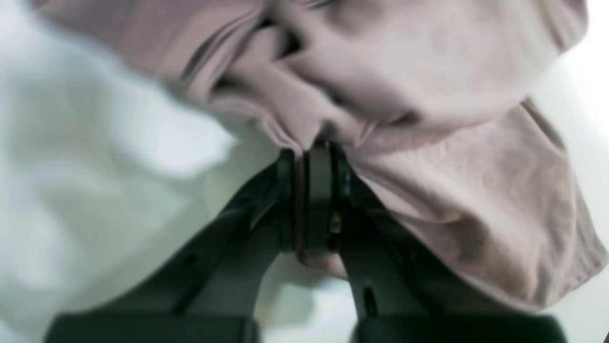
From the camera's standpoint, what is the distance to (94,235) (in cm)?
9.0

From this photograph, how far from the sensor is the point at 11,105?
3.38 inches

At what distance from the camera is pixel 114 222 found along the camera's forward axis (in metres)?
0.092

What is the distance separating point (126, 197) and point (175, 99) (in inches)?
1.60

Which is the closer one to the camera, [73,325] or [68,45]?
[73,325]

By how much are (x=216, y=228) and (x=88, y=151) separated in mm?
62

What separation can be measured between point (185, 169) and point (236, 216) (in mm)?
39

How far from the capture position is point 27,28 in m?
0.089

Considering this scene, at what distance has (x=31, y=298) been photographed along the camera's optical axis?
0.275 ft

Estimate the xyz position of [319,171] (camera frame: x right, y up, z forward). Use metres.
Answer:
(0.004, 0.001, 0.094)

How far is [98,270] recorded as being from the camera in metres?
0.089

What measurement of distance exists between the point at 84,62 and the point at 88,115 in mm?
20

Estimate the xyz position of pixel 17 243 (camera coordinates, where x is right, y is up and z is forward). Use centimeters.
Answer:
(-9.7, -2.3, 8.4)

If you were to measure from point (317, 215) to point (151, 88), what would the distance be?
0.079m

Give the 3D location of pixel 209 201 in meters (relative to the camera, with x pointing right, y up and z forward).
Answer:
(-0.039, -0.011, 0.101)

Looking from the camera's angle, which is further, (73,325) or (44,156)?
(44,156)

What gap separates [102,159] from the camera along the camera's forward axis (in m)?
0.092

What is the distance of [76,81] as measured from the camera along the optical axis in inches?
3.61

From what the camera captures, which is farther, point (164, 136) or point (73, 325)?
point (164, 136)

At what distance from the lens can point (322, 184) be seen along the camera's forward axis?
9.3 cm
